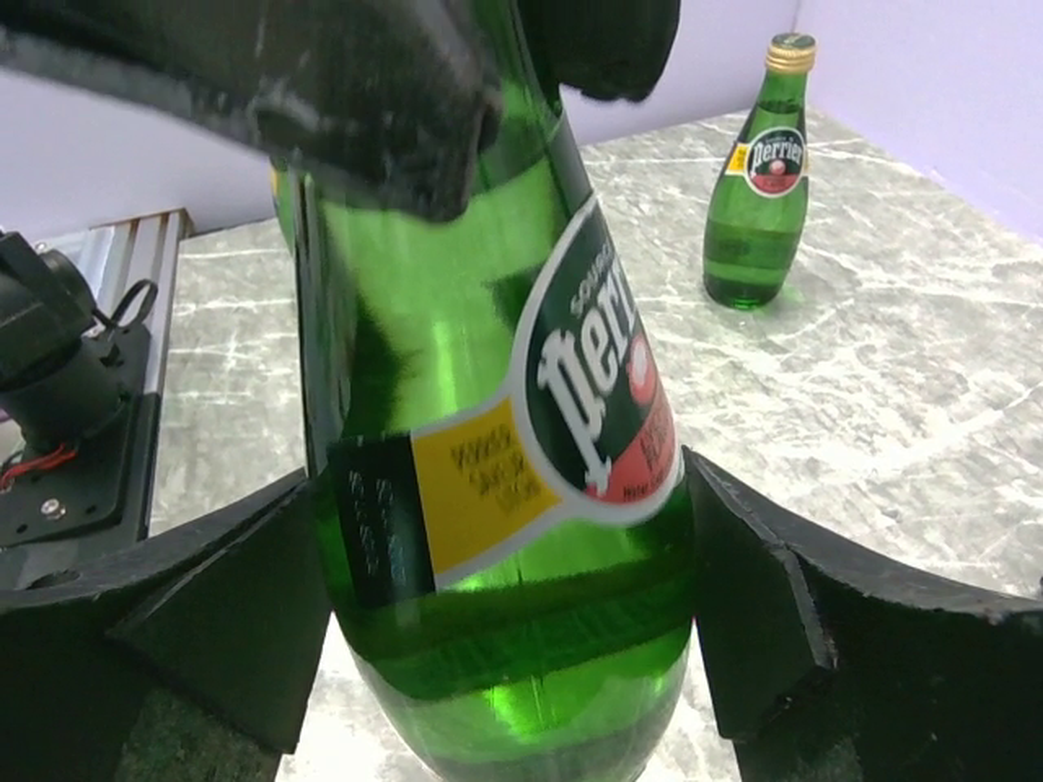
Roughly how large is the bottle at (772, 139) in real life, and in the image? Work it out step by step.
True span ≈ 18.9 cm
Opposite edges: (737, 308), (795, 33)
Span in the image = √((795 - 737)² + (308 - 33)²) = 281 px
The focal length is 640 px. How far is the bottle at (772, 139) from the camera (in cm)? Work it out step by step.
Depth = focal length × true span / span in the image = 640 × 18.9 / 281 = 43.0 cm
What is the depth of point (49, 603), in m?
0.062
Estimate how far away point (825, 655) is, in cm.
7.0
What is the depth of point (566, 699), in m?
0.095
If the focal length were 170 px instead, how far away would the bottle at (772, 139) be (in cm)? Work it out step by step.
Depth = focal length × true span / span in the image = 170 × 18.9 / 281 = 11.4 cm
